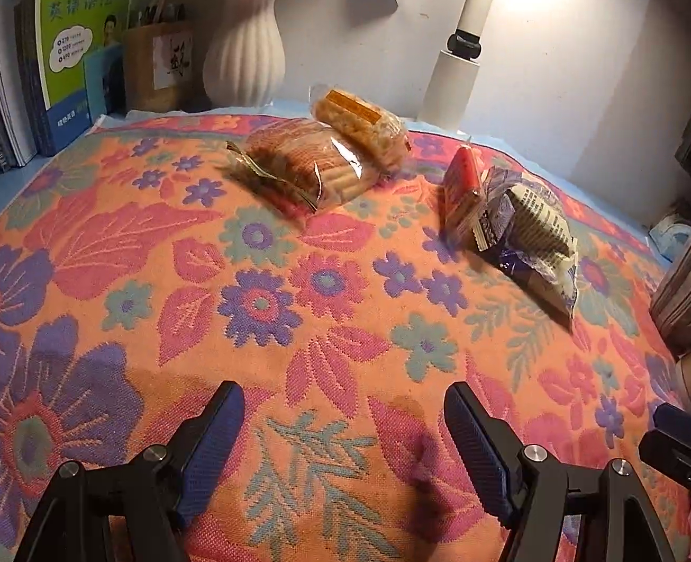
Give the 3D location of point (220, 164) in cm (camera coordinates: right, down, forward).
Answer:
(-9.4, -8.9, 22.2)

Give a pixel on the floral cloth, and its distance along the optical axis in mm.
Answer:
(126,266), 145 mm

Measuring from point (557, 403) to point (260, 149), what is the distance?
0.783 feet

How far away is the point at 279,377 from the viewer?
126 millimetres

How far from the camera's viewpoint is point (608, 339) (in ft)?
0.595

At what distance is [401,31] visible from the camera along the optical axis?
0.307m

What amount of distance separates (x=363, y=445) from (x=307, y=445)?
22 millimetres

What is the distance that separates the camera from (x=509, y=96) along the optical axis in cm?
34.7

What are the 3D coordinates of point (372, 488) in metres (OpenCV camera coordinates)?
(0.010, 0.076, 0.102)

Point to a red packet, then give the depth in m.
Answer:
(462,186), 0.197 m

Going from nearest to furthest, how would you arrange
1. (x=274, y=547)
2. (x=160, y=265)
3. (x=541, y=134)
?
1. (x=274, y=547)
2. (x=160, y=265)
3. (x=541, y=134)

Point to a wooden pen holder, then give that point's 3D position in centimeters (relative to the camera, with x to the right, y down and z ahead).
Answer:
[158, 62], at (-21.4, -25.9, 26.8)

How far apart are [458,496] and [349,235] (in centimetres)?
15.0

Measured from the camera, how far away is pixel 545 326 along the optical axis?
6.95 inches

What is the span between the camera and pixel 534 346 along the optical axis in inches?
6.42

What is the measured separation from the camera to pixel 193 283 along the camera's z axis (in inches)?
5.85

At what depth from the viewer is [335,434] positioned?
11.4 centimetres

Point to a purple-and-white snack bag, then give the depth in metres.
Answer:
[531, 239], 0.187 metres

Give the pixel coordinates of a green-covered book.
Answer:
(87, 27)

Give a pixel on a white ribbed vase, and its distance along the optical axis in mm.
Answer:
[245, 56], 263 mm

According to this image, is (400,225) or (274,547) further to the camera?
(400,225)

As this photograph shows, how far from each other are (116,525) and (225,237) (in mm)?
154

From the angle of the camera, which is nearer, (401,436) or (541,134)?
(401,436)
